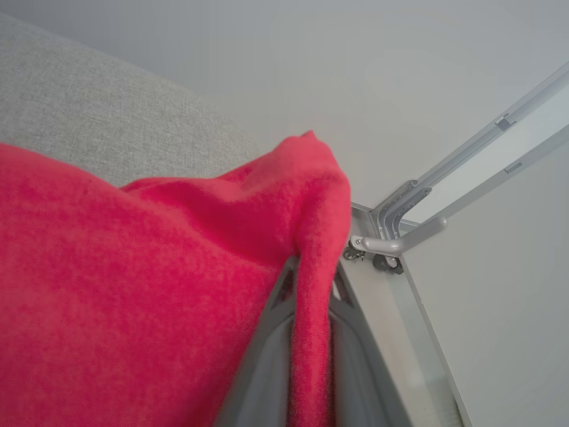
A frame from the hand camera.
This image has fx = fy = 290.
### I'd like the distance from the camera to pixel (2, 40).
The camera is 19.4 cm from pixel (2, 40).

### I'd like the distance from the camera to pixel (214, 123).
The camera is 27.1 cm from pixel (214, 123).

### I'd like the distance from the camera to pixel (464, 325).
The camera is 60.5 cm from pixel (464, 325).

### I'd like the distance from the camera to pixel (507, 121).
The camera is 65.8 cm from pixel (507, 121).

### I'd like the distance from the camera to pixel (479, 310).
The camera is 58.8 cm from pixel (479, 310).

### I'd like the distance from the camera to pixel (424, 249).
The camera is 73.7 cm from pixel (424, 249).

